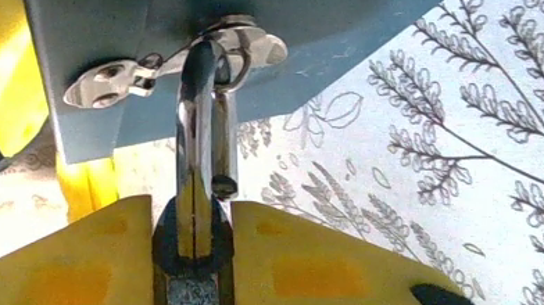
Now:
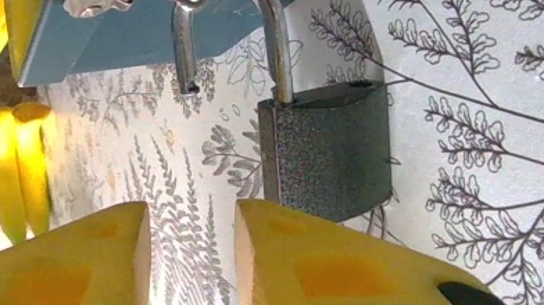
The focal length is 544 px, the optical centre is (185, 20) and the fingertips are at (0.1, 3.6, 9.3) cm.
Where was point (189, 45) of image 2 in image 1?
[228, 123]
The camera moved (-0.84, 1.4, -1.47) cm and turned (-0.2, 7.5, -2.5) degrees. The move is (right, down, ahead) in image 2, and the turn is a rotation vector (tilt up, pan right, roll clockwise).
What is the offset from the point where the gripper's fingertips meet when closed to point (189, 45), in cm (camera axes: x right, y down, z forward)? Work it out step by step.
Same point in image 1: (228, 123)
Lens distortion: small
Corrected for the turn = (228, 123) rotated by (0.2, -7.5, 2.5) degrees = (152, 121)
Disparity in y = 121 - 45 = 76 px
Pixels from centre = 121 - 20 = 101 px
Depth = (focal length * move down - pixels from centre * move ahead) / disparity = (544 * 1.4 - 101 * (-1.47)) / 76 = (761.6 - (-148.47)) / 76 = 910.07 / 76 = 12.0 cm
Right of the camera = (x - centre x) * depth / focal length = (189 - 185) * 12.0 / 544 = 0.1 cm
Down from the camera = (y - centre y) * depth / focal length = (45 - 20) * 12.0 / 544 = 0.6 cm
Offset = (right, down, depth) - fingertips = (0.1, 0.6, 12.0) - (0.1, 3.6, 9.3) = (0.0, -3.0, 2.7) cm
Between the fingers? no
